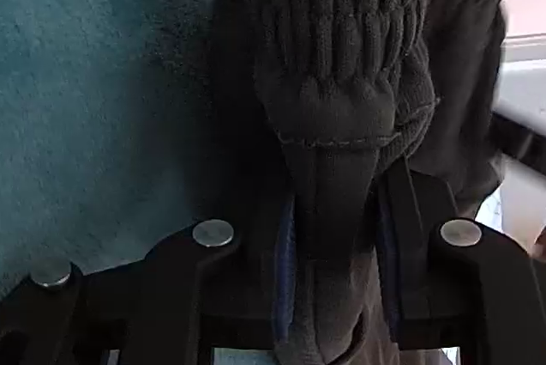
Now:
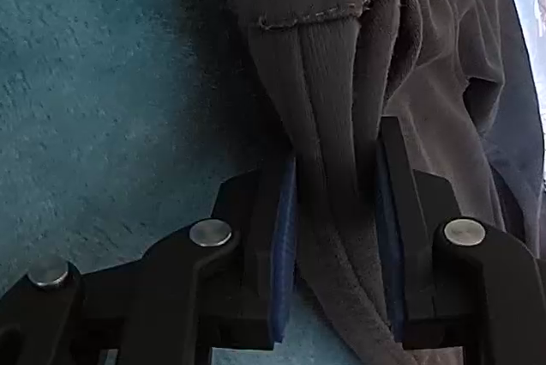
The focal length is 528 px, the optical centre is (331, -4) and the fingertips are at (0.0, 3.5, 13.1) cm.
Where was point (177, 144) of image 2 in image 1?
[164, 150]
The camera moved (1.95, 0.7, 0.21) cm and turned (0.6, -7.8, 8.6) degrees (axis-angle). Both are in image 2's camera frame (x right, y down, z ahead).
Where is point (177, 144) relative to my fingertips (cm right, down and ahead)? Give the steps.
Same point in image 1: (164, 150)
Lens distortion: large, but it has little effect on this depth
Without the rotation = (164, 150) rotated by (-0.6, 7.8, -8.6) degrees = (264, 169)
Disparity in x = 264 - 177 = 87 px
Pixels from centre = 264 - 331 = -67 px
Depth = (focal length * move right - pixels from centre * move ahead) / disparity = (528 * 1.95 - (-67) * 0.21) / 87 = (1029.6 - (-14.07)) / 87 = 1043.67 / 87 = 12.0 cm
Right of the camera: about -3.7 cm
Down from the camera: about 3.6 cm
Offset = (right, down, depth) - fingertips = (-3.7, 3.6, 12.0) - (0.0, 3.5, 13.1) = (-3.7, 0.1, -1.1) cm
If I closed now, would that point be between the fingertips? maybe
